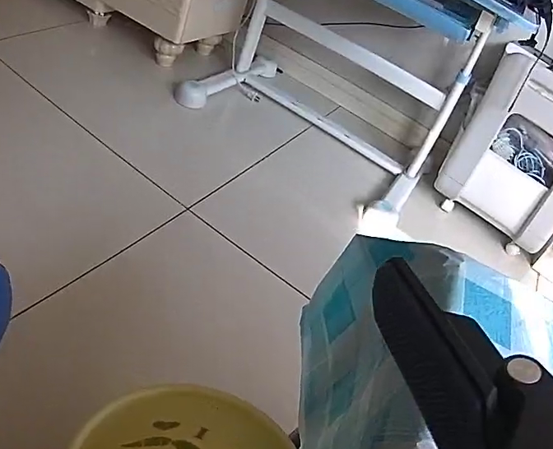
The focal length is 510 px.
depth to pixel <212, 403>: 0.477 metres
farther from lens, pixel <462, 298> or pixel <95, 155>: pixel <95, 155>
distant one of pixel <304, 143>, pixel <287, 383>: pixel <304, 143>
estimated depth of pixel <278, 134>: 1.345 metres
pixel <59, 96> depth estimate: 1.128 metres
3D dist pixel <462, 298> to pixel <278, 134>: 0.999 metres
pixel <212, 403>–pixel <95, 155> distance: 0.722 metres
